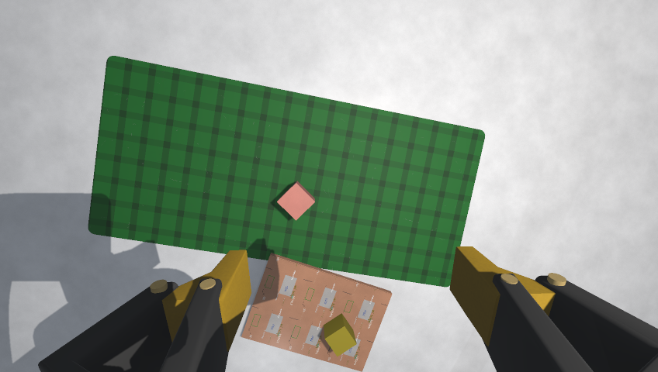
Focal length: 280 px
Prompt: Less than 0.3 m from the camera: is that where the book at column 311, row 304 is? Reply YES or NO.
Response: NO

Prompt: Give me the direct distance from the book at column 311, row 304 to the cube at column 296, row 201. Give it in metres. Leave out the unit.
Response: 0.179

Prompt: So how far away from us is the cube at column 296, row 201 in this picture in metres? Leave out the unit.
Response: 0.404

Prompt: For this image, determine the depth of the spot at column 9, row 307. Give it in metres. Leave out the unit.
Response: 0.430

